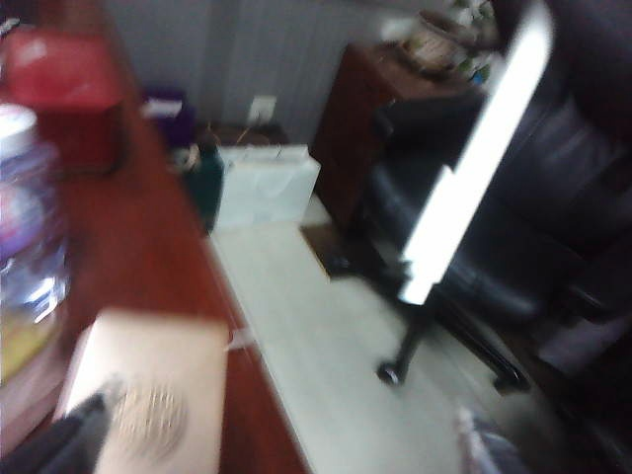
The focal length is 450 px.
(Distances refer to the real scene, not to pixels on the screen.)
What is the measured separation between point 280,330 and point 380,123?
0.660m

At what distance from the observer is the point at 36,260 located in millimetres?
347

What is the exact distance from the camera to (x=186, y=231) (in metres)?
0.515

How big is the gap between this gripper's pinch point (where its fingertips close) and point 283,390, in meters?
1.176

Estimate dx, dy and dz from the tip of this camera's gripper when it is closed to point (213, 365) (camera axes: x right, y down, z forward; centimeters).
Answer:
(-6.7, 5.0, 21.6)

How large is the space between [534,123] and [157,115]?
1064 millimetres

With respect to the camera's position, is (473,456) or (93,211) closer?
(473,456)

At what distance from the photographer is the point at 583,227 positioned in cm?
121.4

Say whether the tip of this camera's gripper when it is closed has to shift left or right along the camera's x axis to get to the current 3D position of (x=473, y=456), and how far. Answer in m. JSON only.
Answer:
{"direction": "right", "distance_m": 0.040}

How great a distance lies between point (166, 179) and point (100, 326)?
299 mm

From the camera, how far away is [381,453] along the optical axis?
46.15 inches

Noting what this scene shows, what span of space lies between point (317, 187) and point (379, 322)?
1.974 feet

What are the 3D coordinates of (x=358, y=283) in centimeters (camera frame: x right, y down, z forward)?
(12.3, 16.2, 158.9)

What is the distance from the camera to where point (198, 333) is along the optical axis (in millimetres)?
325

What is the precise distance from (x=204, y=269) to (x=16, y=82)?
268mm

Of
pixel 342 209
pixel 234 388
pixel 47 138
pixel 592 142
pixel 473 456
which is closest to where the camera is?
pixel 473 456

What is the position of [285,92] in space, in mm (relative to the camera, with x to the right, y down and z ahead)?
(-131, -498, 1530)

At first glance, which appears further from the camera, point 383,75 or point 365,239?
point 365,239

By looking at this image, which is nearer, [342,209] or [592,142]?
[592,142]

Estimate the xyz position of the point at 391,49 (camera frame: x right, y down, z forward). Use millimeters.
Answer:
(236, -661, 1579)

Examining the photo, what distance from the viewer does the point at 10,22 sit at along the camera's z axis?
2.279 feet

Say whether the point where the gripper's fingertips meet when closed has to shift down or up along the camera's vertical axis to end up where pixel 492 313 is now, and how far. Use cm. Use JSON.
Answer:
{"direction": "down", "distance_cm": 13.4}

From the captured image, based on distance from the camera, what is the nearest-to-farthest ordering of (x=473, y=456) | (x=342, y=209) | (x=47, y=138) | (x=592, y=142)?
(x=473, y=456) → (x=47, y=138) → (x=592, y=142) → (x=342, y=209)

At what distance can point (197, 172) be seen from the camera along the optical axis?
1330 millimetres

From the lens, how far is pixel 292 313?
55.02 inches

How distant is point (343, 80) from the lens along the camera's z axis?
1.538 meters

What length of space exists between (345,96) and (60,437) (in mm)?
1561
